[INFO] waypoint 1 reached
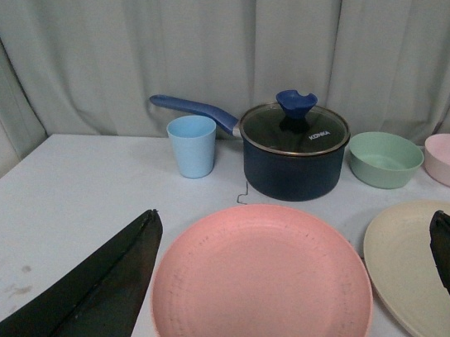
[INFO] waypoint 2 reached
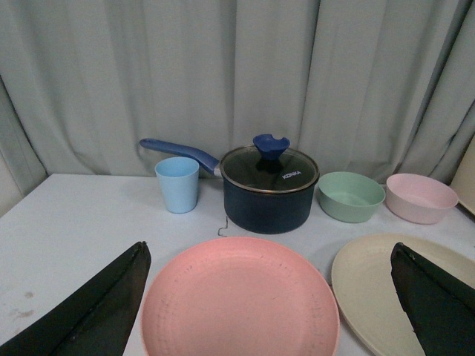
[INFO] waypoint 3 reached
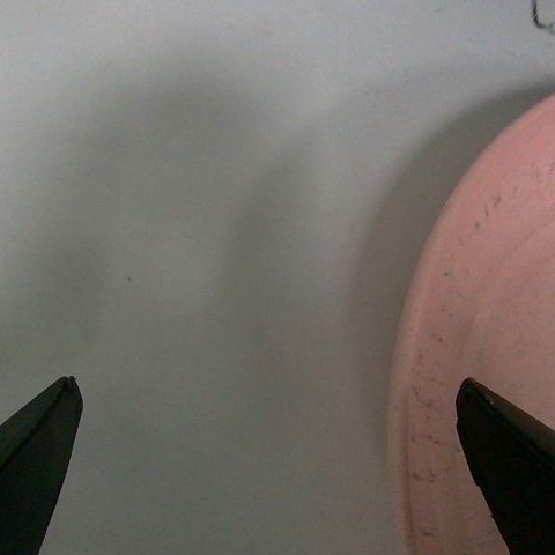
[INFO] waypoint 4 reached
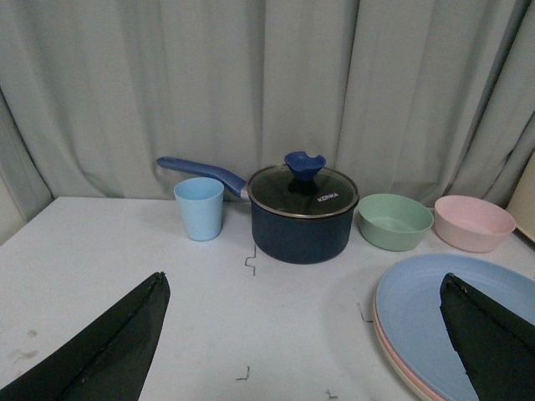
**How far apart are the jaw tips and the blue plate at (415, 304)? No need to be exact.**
about 38 cm

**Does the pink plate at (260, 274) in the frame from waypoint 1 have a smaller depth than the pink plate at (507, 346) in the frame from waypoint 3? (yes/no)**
no

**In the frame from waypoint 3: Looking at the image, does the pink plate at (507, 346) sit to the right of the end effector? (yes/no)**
yes

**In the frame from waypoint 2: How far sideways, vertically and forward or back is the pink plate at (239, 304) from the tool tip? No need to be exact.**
1 cm left; 25 cm down; 17 cm forward

